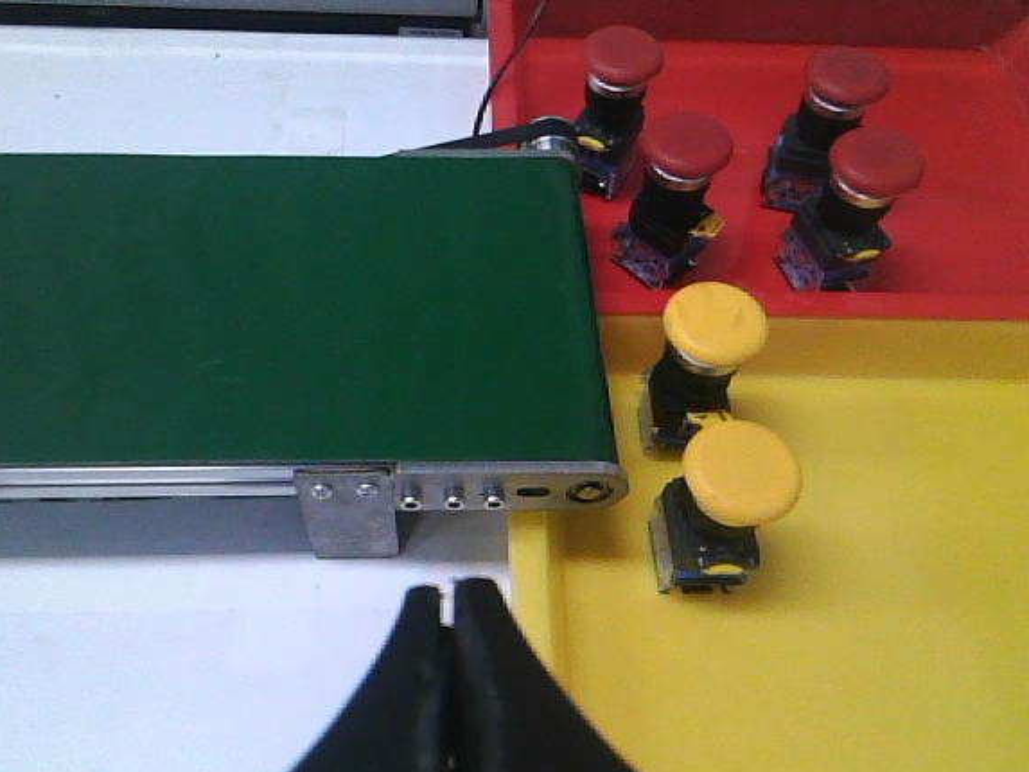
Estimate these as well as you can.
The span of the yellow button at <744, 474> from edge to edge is 1.4 inches.
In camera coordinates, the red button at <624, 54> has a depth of 16.0 inches.
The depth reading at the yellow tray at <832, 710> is 12.7 inches.
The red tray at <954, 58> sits 21.0 inches from the camera.
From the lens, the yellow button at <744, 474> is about 11.3 inches away.
